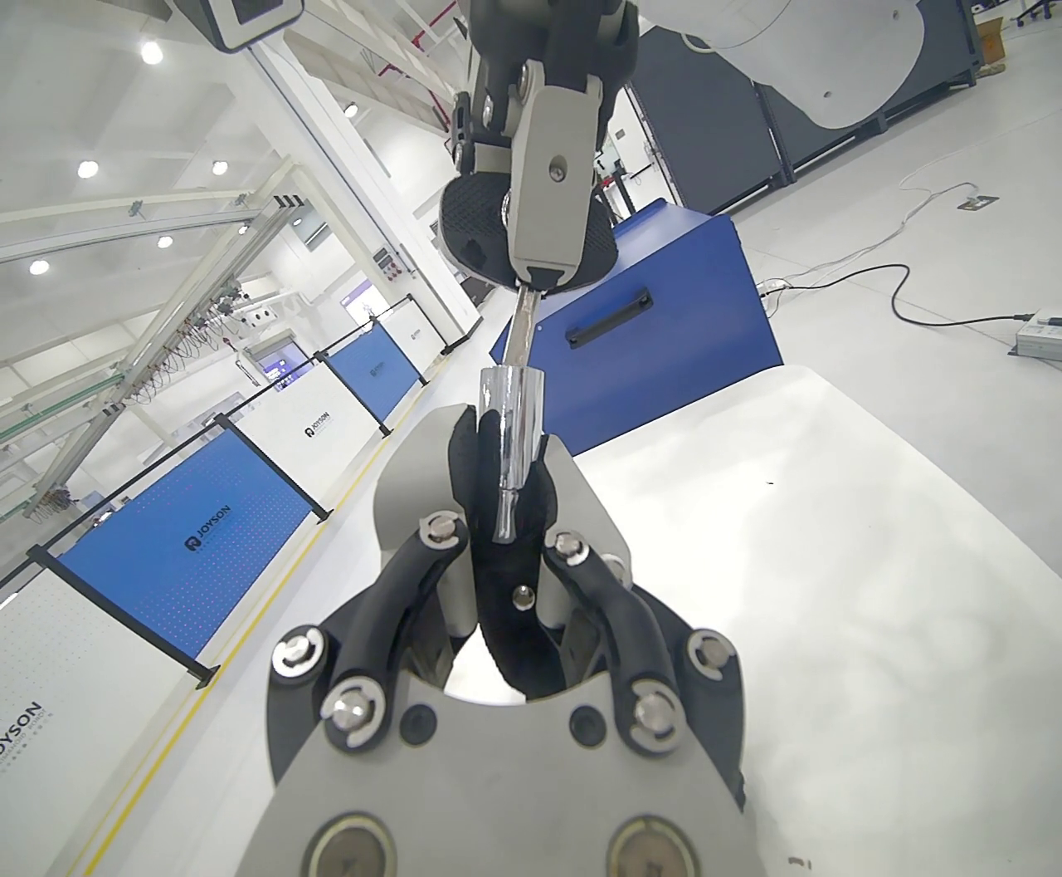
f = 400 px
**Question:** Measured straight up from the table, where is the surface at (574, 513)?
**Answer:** 10.9 inches

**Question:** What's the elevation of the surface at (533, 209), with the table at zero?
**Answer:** 13.3 inches

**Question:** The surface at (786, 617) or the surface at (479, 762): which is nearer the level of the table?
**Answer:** the surface at (786, 617)

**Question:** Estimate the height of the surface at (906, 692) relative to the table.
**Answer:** 0.0 inches

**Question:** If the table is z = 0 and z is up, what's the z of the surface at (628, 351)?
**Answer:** 4.0 inches

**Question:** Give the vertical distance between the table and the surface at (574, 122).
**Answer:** 13.8 inches

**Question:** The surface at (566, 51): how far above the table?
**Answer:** 14.3 inches

